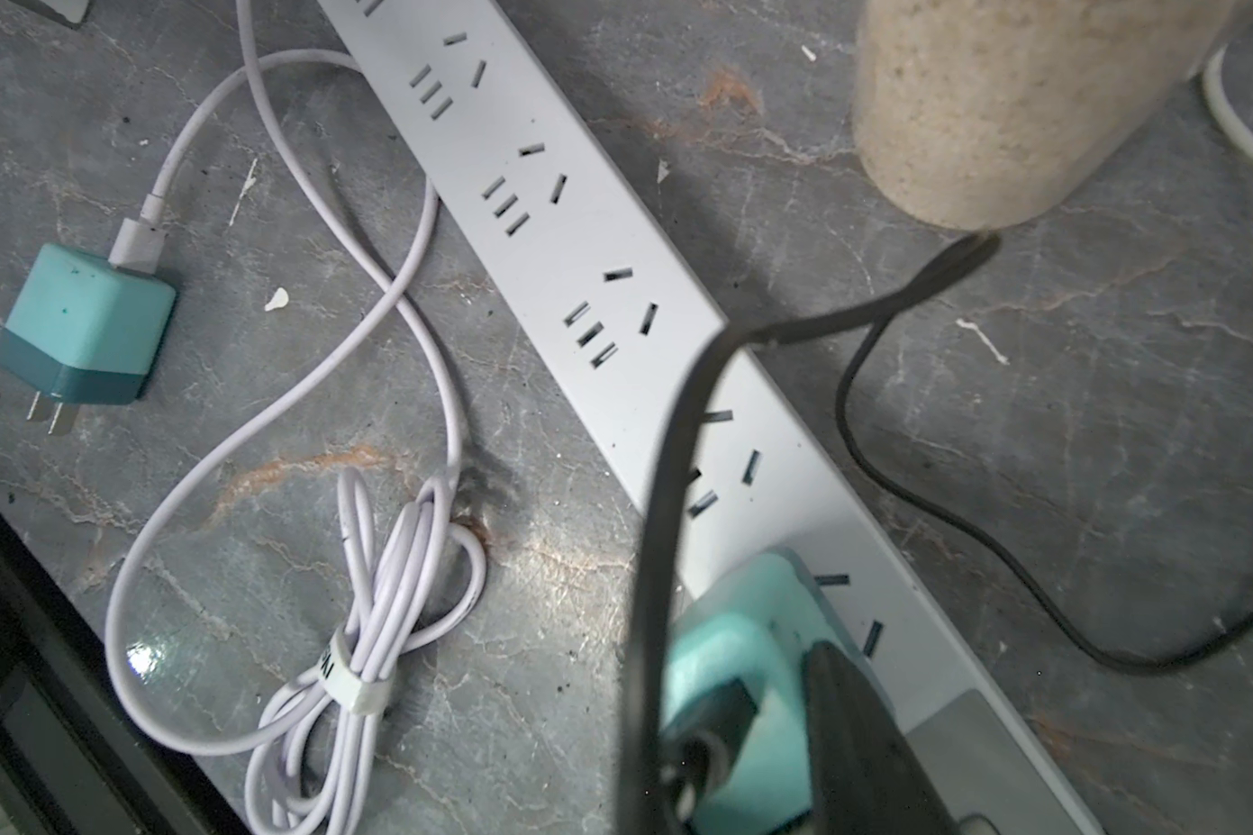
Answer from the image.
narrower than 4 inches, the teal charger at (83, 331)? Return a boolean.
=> true
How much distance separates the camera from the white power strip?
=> 6.6 inches
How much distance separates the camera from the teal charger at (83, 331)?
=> 7.5 inches
